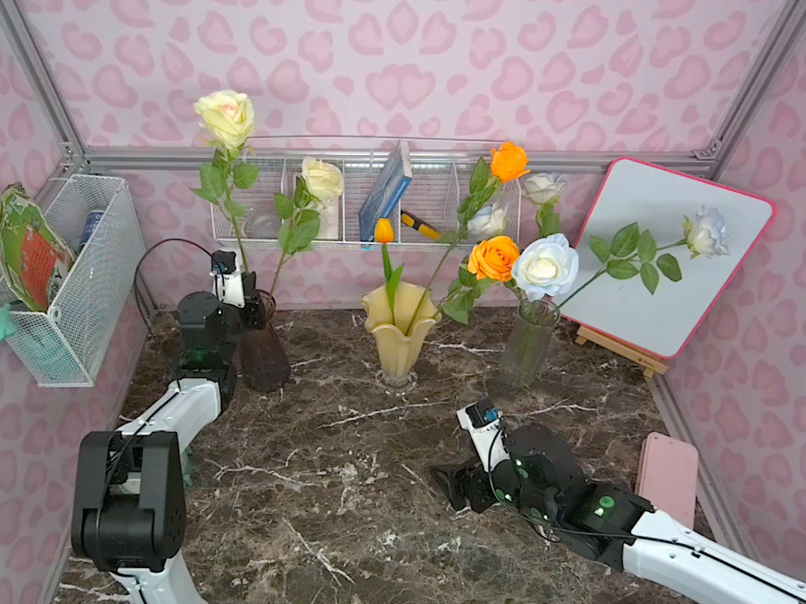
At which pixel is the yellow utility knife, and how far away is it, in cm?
(412, 220), 99.9 cm
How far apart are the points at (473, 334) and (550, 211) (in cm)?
35.1
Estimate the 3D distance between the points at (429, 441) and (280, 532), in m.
0.329
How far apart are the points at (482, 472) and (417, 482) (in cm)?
27.2
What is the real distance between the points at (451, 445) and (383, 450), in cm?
13.4
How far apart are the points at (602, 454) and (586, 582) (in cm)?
25.1
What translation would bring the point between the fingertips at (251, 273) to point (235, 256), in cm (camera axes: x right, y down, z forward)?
0.2, -0.8, -12.0
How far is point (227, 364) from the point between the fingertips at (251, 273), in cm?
22.0
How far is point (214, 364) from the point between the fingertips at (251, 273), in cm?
22.0
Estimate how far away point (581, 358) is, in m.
1.129
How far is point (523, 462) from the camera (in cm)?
59.5
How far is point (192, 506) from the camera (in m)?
0.918
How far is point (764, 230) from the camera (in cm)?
88.4
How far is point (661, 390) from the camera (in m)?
1.101
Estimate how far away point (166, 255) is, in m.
1.161
